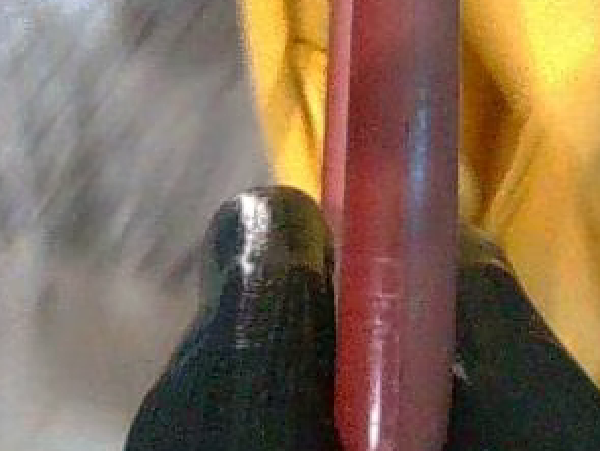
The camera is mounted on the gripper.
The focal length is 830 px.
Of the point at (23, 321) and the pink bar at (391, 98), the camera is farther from the point at (23, 321).
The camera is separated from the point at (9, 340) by 40 in.
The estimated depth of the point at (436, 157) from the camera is 3 in.
